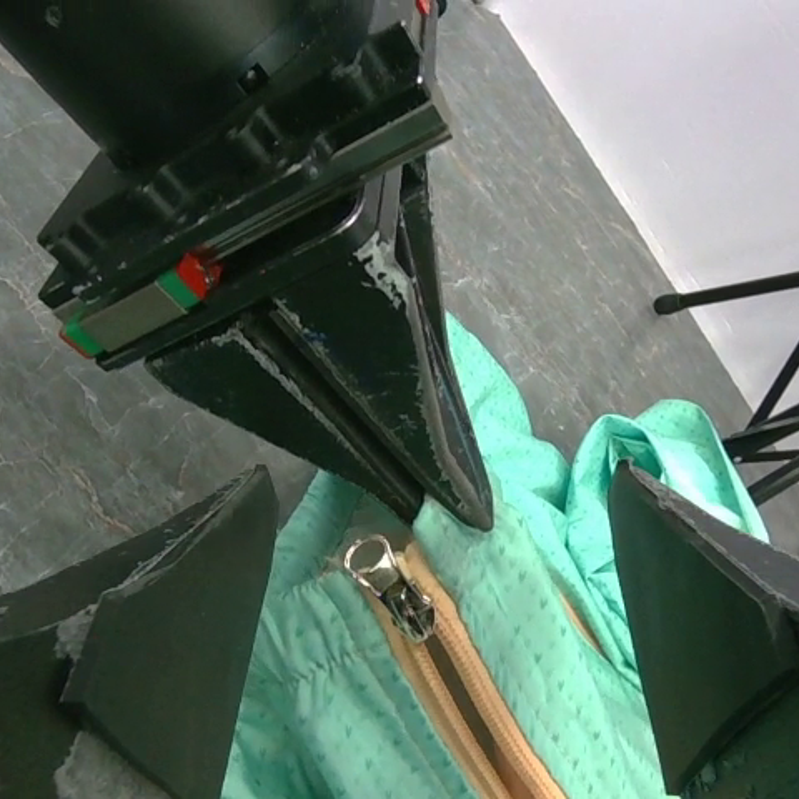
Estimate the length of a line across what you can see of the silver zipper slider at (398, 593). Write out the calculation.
Physical size ~ 2.7 cm
Endpoints: (356, 542), (432, 633)
Size in pixels = sqrt((432 - 356)**2 + (633 - 542)**2) = 119 px
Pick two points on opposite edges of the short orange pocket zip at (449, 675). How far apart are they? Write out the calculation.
Physical size ~ 1.7 cm
Endpoints: (418, 694), (481, 657)
Size in pixels = sqrt((481 - 418)**2 + (694 - 657)**2) = 73 px
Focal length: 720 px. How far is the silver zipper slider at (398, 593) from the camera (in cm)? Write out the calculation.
Depth = focal length * physical size / size in pixels = 720 * 2.7 / 119 = 16.3 cm
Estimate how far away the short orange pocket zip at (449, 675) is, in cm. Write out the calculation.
Depth = focal length * physical size / size in pixels = 720 * 1.7 / 73 = 16.8 cm
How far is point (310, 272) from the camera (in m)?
0.115
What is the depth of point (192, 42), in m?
0.112
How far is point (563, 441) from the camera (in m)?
0.428
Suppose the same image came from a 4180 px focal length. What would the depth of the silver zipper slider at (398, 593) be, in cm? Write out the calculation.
Depth = focal length * physical size / size in pixels = 4180 * 2.7 / 119 = 94.8 cm
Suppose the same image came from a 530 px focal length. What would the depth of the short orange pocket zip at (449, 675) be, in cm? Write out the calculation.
Depth = focal length * physical size / size in pixels = 530 * 1.7 / 73 = 12.3 cm
